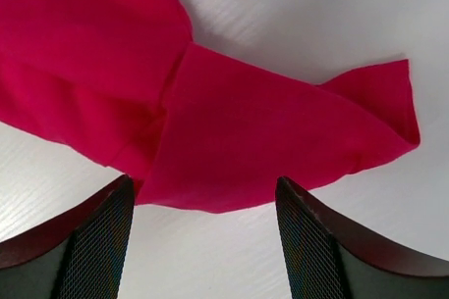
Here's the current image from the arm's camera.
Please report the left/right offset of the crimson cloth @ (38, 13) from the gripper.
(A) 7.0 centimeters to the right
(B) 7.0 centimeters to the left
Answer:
B
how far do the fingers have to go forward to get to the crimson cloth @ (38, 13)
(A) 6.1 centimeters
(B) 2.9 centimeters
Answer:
A
